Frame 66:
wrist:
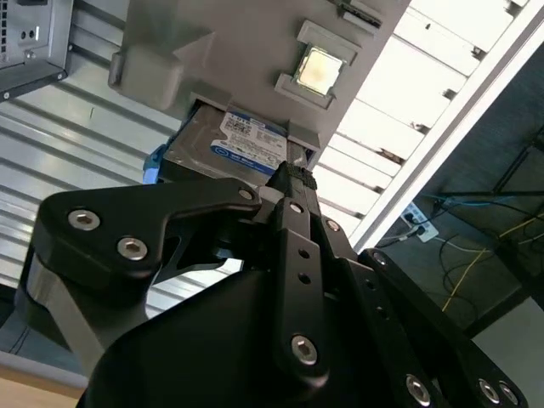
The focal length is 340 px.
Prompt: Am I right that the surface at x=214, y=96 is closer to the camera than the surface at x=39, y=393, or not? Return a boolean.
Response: true

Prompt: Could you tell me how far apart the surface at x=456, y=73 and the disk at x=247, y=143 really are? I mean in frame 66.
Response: roughly 8.4 in

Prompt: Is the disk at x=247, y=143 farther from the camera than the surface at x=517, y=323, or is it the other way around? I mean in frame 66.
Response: the surface at x=517, y=323

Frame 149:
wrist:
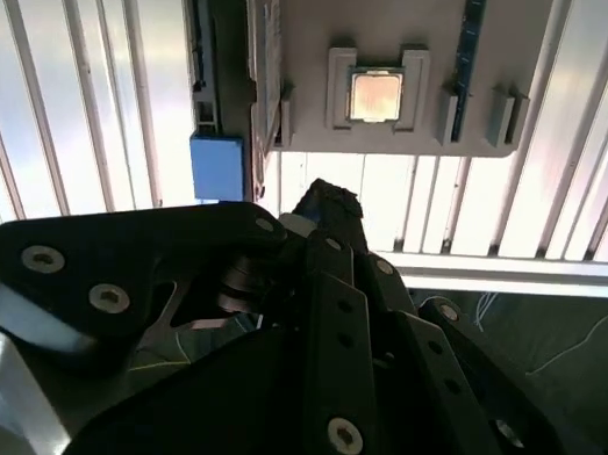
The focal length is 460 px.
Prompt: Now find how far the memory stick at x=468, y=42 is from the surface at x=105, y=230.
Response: roughly 10.6 in

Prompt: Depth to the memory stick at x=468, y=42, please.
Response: roughly 11.2 in

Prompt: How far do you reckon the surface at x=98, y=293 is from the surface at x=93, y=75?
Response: roughly 11.8 in

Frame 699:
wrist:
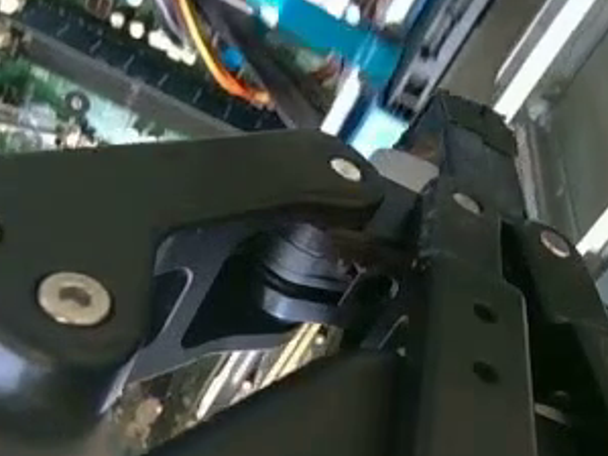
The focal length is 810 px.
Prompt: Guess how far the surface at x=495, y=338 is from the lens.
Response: roughly 3.6 in

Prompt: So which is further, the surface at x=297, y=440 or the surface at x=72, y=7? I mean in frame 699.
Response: the surface at x=72, y=7

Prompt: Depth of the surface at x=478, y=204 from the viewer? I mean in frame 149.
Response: roughly 14.3 in

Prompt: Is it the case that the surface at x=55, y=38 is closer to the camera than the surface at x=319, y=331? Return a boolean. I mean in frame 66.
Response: false

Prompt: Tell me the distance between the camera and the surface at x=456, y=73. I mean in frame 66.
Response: roughly 12.3 in

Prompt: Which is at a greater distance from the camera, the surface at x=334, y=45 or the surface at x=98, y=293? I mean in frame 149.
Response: the surface at x=334, y=45

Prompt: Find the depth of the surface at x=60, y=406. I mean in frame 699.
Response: roughly 2.9 in

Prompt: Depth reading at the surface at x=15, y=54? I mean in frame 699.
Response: roughly 14.9 in

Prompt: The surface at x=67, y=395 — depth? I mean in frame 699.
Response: roughly 2.9 in

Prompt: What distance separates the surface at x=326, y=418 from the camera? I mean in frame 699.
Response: roughly 3.2 in

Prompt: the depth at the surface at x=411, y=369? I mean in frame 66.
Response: roughly 2.8 in

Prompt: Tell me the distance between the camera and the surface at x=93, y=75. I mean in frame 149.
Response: roughly 12.8 in

